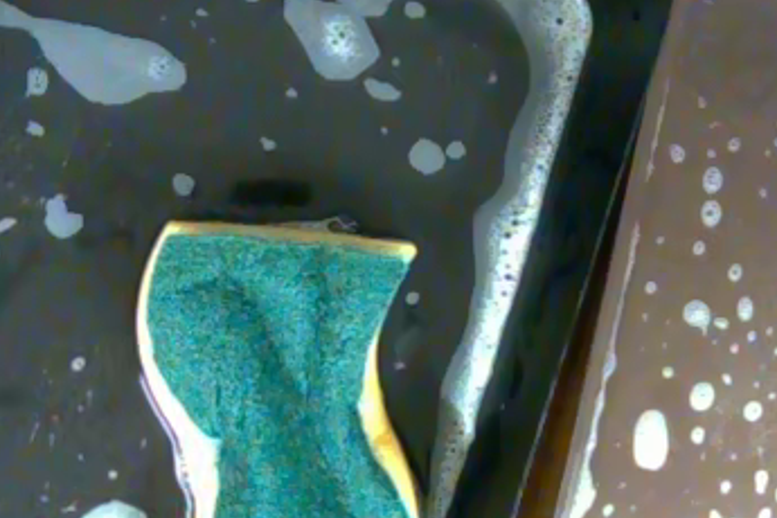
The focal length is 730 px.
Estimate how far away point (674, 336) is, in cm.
25.4
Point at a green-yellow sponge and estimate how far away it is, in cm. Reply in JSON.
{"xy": [284, 442], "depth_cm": 19.8}
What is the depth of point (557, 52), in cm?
22.8
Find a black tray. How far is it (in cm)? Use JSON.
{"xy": [37, 341], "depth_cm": 20.1}
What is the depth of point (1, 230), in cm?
19.6
